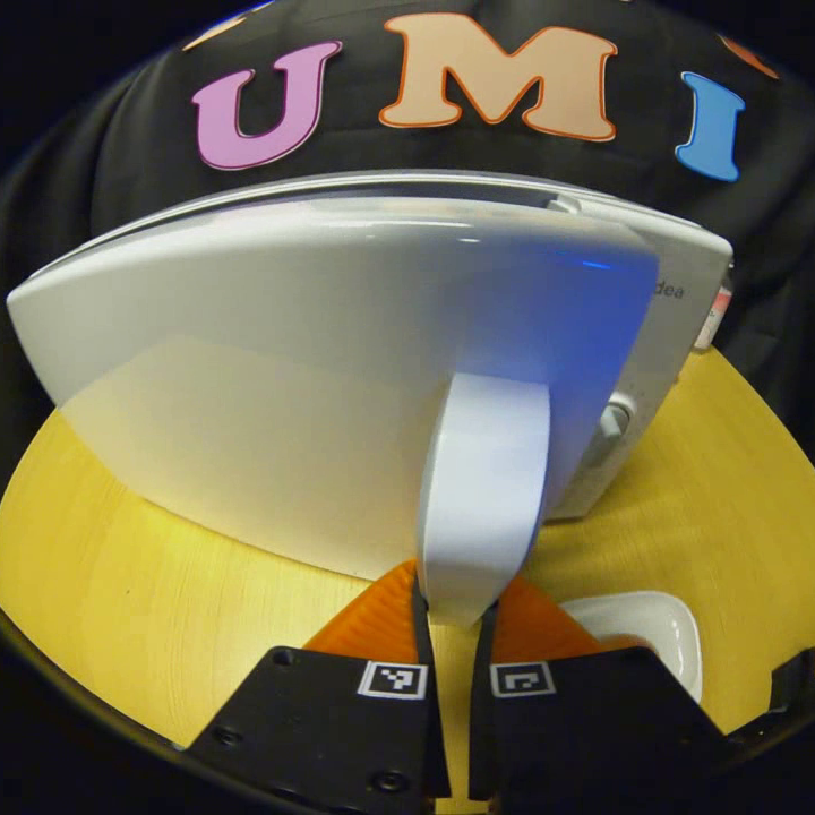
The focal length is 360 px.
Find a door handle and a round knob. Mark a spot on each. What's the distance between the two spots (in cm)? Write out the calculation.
Door handle: pixel (486, 498), depth ≈ 7.6 cm
Round knob: pixel (615, 422), depth ≈ 15.8 cm
Offset across the image ≈ 6.9 cm
Depth offset = 15.8 − 7.6 = 8.2 cm
Total distance = √(offset across the image² + depth offset²) = √(6.9² + 8.2²) = 10.7 cm
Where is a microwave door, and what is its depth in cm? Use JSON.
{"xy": [322, 340], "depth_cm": 9.1}
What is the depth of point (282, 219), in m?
0.070
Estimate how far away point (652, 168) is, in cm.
39.3
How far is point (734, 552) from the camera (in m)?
0.230
